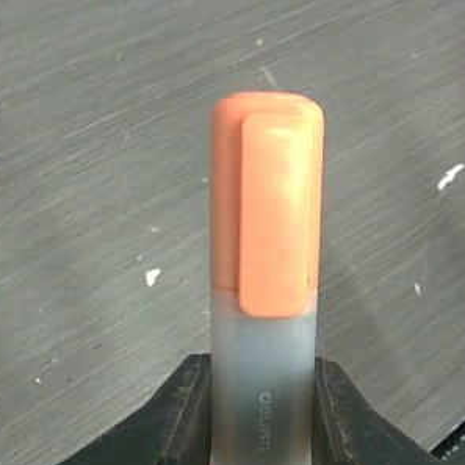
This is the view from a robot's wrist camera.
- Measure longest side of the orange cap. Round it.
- Roughly 5 centimetres.
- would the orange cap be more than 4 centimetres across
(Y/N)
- N
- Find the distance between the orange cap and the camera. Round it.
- About 12 centimetres from the camera.
